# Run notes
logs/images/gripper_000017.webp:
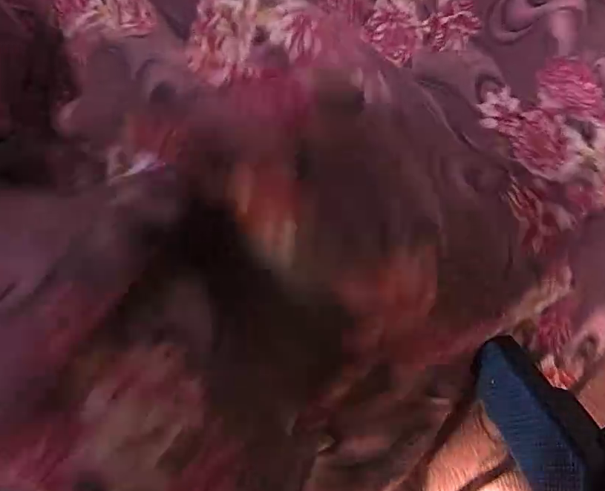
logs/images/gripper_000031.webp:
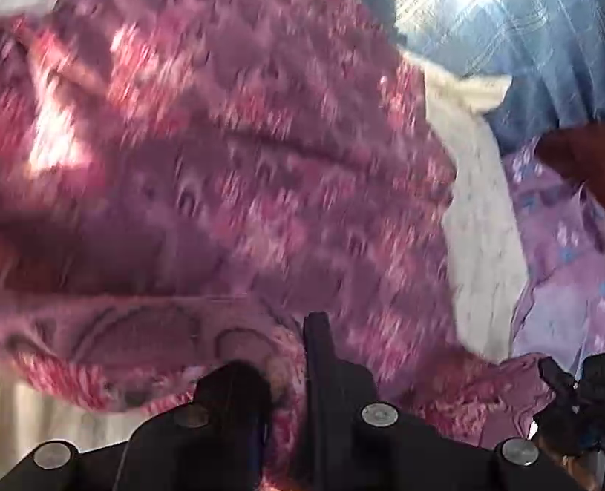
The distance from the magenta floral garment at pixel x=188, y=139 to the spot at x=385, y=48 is 32 cm.
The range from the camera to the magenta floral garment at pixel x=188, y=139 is 26 cm.
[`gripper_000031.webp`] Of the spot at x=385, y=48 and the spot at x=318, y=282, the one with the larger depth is the spot at x=385, y=48.
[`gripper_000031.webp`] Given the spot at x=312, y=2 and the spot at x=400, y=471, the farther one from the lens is the spot at x=312, y=2.
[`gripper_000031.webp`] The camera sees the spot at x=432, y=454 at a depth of 7 cm.
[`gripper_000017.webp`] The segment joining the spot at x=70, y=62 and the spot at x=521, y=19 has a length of 14 cm.
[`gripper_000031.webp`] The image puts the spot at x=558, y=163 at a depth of 78 cm.
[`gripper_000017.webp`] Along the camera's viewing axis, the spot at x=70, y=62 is 10 cm out.
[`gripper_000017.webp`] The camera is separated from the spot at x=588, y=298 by 12 cm.
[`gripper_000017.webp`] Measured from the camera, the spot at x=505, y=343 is 10 cm away.
